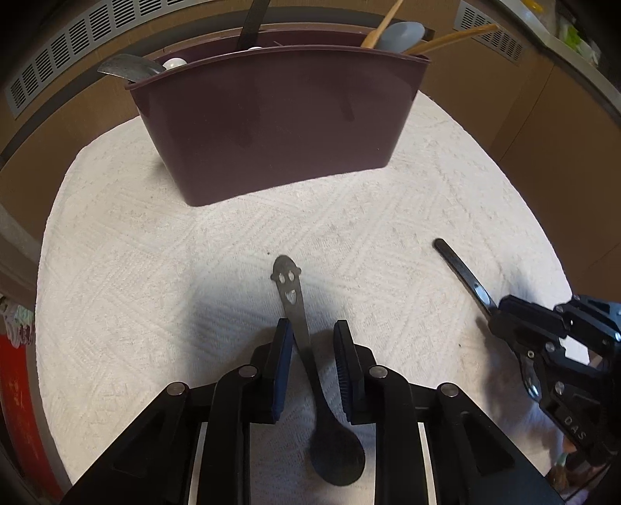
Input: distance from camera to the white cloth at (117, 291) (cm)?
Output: 12.7
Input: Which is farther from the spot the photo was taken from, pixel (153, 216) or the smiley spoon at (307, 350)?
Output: pixel (153, 216)
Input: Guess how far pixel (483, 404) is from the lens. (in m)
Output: 0.108
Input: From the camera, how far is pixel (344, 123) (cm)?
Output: 13.7
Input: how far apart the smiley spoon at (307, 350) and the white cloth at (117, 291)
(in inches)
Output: 5.4
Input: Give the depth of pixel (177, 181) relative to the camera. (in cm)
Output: 13.8
